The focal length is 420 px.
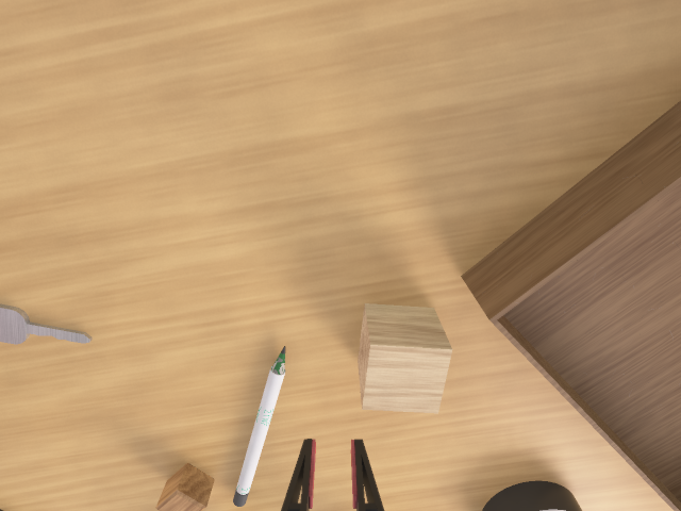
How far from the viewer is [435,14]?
0.531 ft

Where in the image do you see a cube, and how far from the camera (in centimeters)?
(186,491), 23.7 centimeters

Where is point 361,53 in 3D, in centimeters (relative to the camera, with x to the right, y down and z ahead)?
(0.8, -8.0, 16.7)

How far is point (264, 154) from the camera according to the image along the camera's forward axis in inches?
7.15

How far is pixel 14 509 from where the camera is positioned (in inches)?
10.42

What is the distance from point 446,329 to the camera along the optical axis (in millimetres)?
218

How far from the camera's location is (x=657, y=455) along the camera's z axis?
0.252 metres

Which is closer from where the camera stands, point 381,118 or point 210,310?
point 381,118

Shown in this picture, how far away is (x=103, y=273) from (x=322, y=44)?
0.479 ft

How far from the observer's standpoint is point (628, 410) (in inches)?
9.36

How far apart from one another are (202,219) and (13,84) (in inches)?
3.53

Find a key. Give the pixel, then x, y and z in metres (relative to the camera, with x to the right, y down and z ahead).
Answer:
(22, 328), at (-0.159, 0.037, 0.210)

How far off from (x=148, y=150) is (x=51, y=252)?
0.234ft

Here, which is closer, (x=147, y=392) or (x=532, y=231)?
(x=532, y=231)

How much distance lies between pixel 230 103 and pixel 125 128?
46 mm

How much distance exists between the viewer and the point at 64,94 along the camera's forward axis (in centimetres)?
17.1

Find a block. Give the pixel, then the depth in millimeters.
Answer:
(402,359), 182 millimeters

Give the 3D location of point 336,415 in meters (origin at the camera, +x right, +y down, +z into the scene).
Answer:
(-0.002, 0.092, 0.239)

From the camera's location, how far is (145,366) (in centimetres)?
22.4

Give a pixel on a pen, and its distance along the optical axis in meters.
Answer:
[260, 429], 0.232 meters

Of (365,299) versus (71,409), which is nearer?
(365,299)
